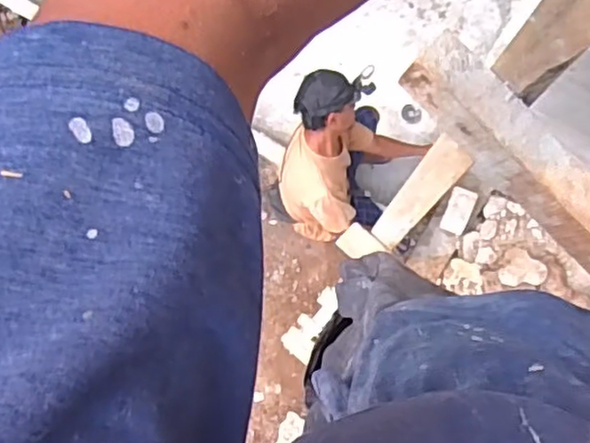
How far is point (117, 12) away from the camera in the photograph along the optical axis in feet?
0.512

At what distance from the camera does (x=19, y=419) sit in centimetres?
10.0

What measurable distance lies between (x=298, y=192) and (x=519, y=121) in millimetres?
1909

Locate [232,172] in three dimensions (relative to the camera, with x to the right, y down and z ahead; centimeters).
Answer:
(-1.5, -1.2, 15.3)

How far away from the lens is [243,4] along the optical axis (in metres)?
0.169

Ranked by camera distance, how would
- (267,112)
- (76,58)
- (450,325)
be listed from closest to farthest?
(76,58), (450,325), (267,112)

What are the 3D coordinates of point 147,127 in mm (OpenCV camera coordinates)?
(-31, -20, 141)

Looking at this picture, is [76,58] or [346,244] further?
[346,244]

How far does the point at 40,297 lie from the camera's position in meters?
0.118

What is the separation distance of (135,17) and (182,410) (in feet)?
0.296

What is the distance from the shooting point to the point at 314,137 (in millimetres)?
2187

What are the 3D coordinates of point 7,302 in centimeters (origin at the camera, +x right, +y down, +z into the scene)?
(-5.1, 1.4, 11.6)

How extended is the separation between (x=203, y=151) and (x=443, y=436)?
0.568 feet

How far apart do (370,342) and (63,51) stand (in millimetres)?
351

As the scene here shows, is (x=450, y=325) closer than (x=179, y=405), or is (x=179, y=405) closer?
(x=179, y=405)

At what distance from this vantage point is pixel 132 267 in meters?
0.123

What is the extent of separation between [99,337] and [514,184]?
0.343 meters

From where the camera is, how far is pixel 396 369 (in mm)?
412

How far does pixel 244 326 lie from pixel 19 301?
0.180 feet

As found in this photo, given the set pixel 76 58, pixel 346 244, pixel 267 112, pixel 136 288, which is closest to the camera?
pixel 136 288

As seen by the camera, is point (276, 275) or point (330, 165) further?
point (276, 275)

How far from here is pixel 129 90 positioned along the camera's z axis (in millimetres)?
142

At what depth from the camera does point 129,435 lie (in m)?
0.120
